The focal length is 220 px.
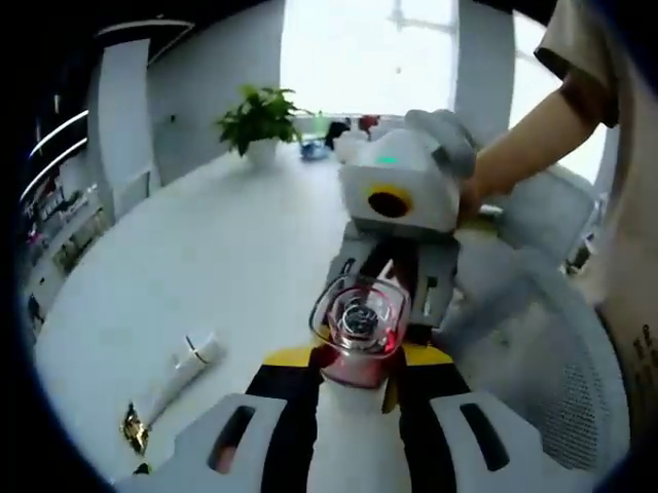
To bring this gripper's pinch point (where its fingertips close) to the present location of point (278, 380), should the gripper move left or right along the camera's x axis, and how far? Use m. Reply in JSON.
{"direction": "left", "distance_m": 0.026}

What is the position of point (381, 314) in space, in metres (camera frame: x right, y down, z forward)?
(0.016, 0.031, 0.105)

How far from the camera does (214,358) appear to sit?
8.32 inches

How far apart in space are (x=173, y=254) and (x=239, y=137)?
52.9cm

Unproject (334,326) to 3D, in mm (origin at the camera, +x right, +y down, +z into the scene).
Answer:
(-8, 36, 103)

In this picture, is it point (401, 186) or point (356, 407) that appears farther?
point (356, 407)

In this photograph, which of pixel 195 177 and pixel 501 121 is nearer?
pixel 195 177

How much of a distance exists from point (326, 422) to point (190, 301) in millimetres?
275

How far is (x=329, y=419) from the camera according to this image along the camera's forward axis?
0.565 ft

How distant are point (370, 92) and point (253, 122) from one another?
5.245ft

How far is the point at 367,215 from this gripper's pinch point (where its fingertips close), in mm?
75

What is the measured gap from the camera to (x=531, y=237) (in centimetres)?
81.1

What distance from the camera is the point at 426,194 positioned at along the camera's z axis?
10.3 cm

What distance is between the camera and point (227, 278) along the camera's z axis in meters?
0.323

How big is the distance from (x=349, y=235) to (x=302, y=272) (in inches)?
7.47

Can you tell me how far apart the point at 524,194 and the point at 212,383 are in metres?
1.335

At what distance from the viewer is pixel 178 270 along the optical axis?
13.00 inches

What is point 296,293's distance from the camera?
30.8cm

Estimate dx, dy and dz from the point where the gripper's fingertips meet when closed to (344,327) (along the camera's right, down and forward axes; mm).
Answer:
(0, -15, -23)

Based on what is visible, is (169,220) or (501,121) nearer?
(169,220)

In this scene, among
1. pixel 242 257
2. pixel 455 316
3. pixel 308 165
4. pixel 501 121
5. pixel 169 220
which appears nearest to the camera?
pixel 455 316

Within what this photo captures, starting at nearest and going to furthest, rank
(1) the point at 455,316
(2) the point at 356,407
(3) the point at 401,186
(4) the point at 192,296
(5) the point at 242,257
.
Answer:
(3) the point at 401,186 < (2) the point at 356,407 < (1) the point at 455,316 < (4) the point at 192,296 < (5) the point at 242,257

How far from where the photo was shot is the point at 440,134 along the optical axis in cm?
9.9

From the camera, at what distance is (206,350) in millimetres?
195

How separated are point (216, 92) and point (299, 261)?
2.708m

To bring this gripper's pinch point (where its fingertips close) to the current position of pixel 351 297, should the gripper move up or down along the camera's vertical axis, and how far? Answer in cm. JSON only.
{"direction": "up", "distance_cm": 2.7}

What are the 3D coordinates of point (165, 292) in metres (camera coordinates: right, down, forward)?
(-0.338, 0.071, 0.284)
